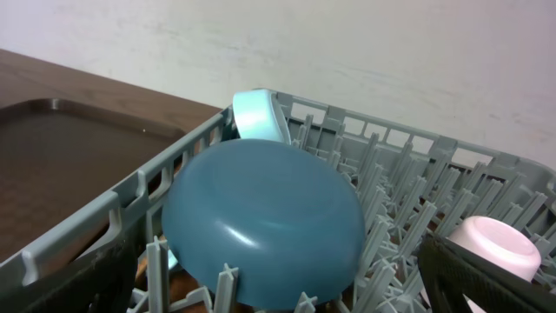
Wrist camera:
Is point [289, 291] in front of point [344, 169], as seen from the camera? Yes or no?
Yes.
camera to point [243, 183] distance pls
[inches] A rough figure will do.
10 inches.
What's the distance from my viewpoint to point [54, 108] (inches)? A rough figure will do.
20 inches.
Which is more close to camera, point [281, 266] or point [151, 149]?
Point [281, 266].
For the log: distance between point [281, 266] and point [54, 108] (inches)? A rough figure will do.
21 inches.
Distance between point [289, 291] and point [344, 169] please
[inches] A rough figure will do.
12 inches.
Quick check: how far is point [243, 183] from point [64, 297] (inches)? A rough figure will do.
7 inches.
